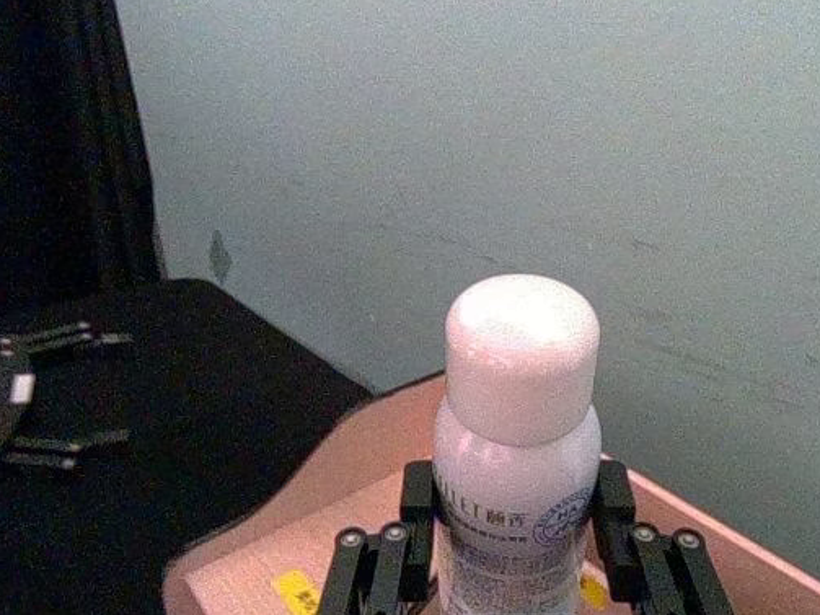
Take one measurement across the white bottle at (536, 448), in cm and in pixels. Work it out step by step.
True size ≈ 3.7 cm
Opposite edges: (434, 448), (599, 448)
Size in the image = 599 − 434 = 165 px
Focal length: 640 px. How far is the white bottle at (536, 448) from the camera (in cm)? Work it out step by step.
Distance from the camera = focal length × true size ÷ size in the image = 640 × 3.7 ÷ 165 = 14.4 cm
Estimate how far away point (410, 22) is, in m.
0.462
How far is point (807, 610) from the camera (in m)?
0.252
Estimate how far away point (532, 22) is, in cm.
38.5
